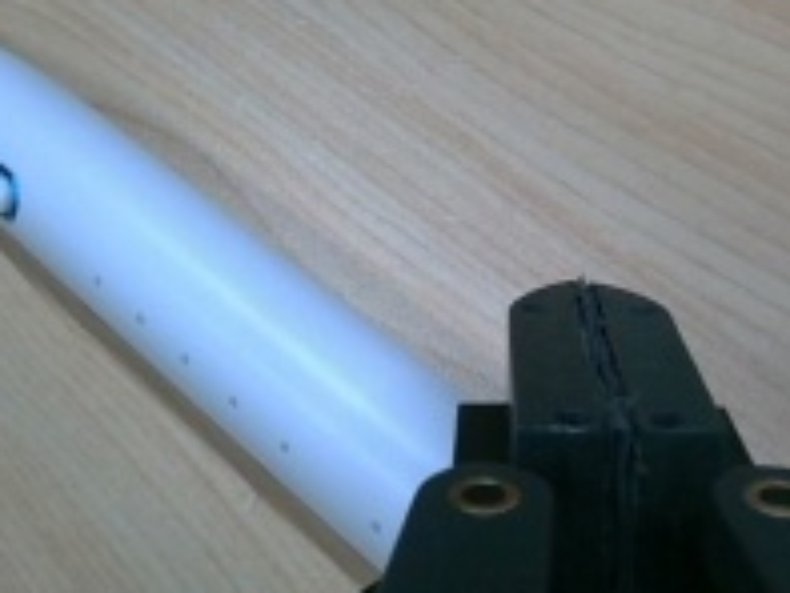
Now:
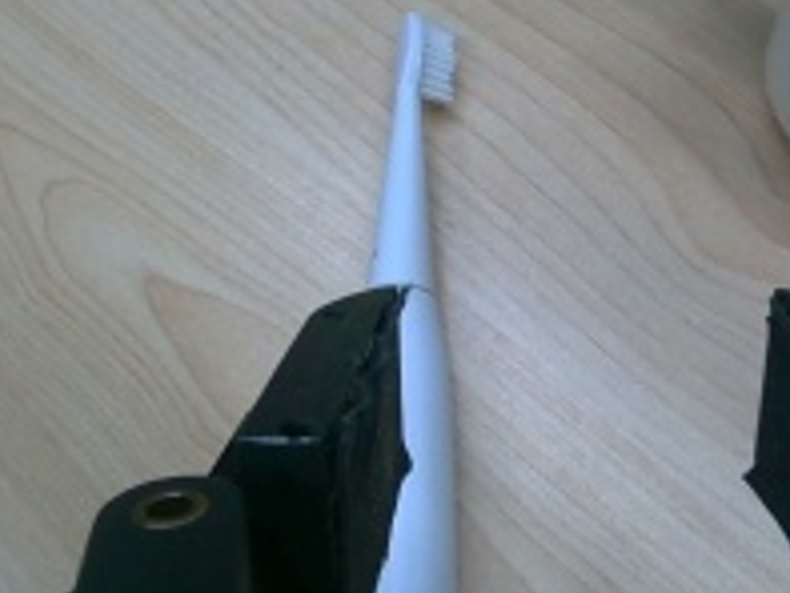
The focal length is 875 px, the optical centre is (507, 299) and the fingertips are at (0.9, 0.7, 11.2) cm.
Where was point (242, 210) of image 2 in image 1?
out of view
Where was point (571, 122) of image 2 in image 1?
out of view
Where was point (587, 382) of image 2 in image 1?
[401, 62]
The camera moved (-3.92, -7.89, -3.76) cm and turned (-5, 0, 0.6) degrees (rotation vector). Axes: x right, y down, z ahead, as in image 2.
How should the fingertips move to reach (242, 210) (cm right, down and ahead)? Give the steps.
Match in image 1: out of view, so can't triangulate
Depth by eye: about 22.3 cm
Right of the camera = (x - centre x) * depth / focal length = (242 - 507) * 22.3 / 875 = -6.8 cm
Down from the camera = (y - centre y) * depth / focal length = (210 - 299) * 22.3 / 875 = -2.3 cm
Offset = (right, down, depth) - fingertips = (-6.8, -2.3, 22.3) - (0.9, 0.7, 11.2) = (-7.7, -3.0, 11.1) cm
Would closing now pinch that exact spot? no
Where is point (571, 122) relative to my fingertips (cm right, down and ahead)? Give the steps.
Match in image 1: out of view, so can't triangulate
Depth by eye: about 22.7 cm
Right of the camera = (x - centre x) * depth / focal length = (571 - 507) * 22.7 / 875 = 1.7 cm
Down from the camera = (y - centre y) * depth / focal length = (122 - 299) * 22.7 / 875 = -4.6 cm
Offset = (right, down, depth) - fingertips = (1.7, -4.6, 22.7) - (0.9, 0.7, 11.2) = (0.8, -5.3, 11.5) cm
Would closing now pinch that exact spot? no
